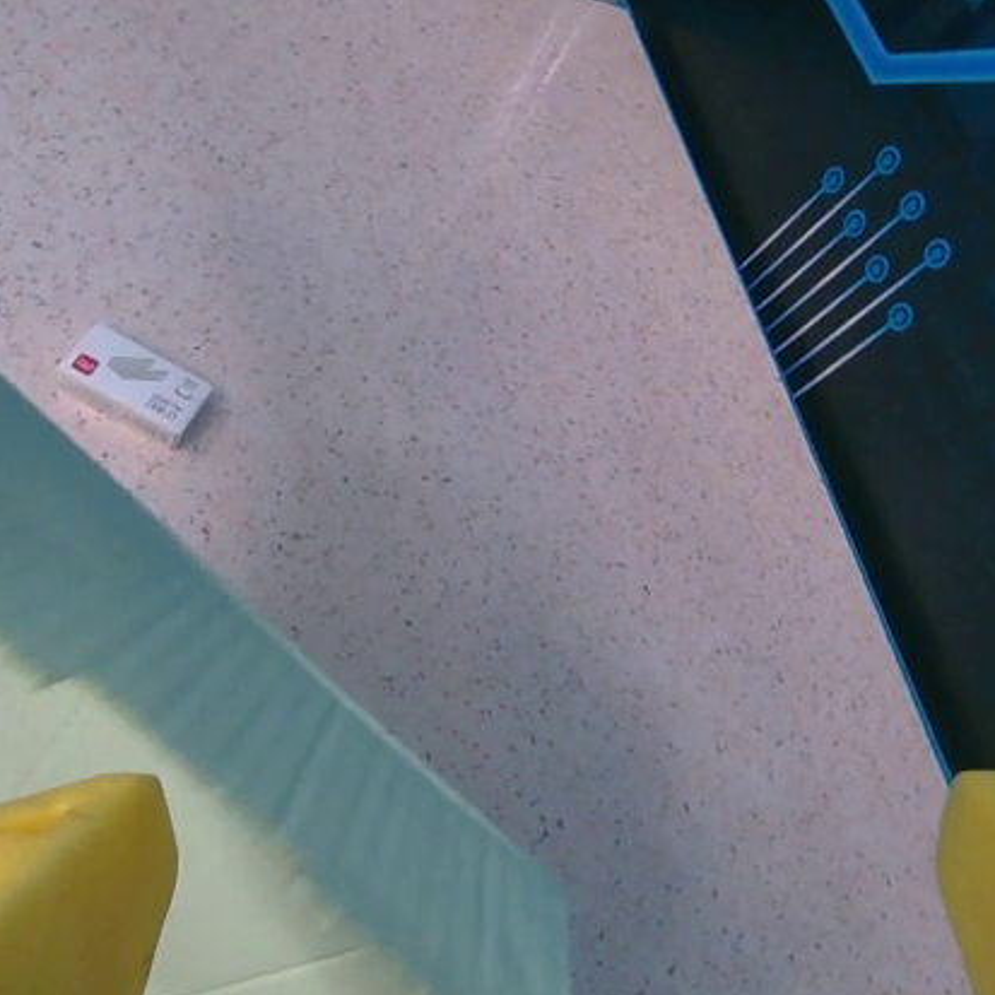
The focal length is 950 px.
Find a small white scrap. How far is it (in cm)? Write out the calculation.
Position in the image: (116, 374)
Edge pixels: (73, 349), (194, 418)
Apparent size = sqrt((194 - 73)**2 + (418 - 349)**2) = 139 px
Real size ~ 5.7 cm
Depth = focal length * real size / apparent size = 950 * 5.7 / 139 = 39.0 cm
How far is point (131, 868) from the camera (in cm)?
8.7
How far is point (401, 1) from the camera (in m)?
0.638
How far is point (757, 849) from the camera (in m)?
0.455
